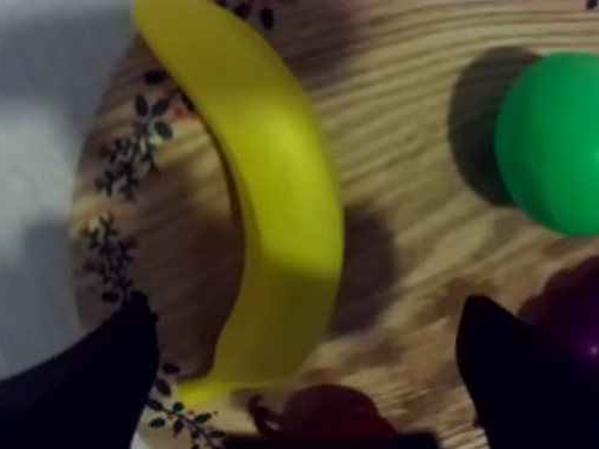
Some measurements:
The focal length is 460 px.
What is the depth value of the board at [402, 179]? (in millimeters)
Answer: Somewhere near 182 millimeters.
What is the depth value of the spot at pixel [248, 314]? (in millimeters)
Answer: Somewhere near 159 millimeters.
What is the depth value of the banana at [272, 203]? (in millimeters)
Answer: Somewhere near 135 millimeters.
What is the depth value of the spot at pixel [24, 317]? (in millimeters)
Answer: Somewhere near 177 millimeters.
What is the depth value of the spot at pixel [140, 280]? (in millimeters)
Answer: Somewhere near 170 millimeters.
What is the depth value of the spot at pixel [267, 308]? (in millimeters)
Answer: Somewhere near 151 millimeters.
